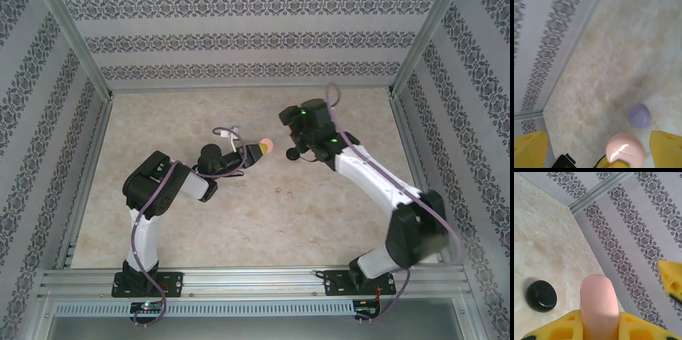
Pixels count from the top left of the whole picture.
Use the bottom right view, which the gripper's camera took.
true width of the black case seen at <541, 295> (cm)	4.6
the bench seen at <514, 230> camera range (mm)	260
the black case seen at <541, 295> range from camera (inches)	8.4
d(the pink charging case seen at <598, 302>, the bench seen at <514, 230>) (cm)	25.0
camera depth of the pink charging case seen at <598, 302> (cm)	7.5
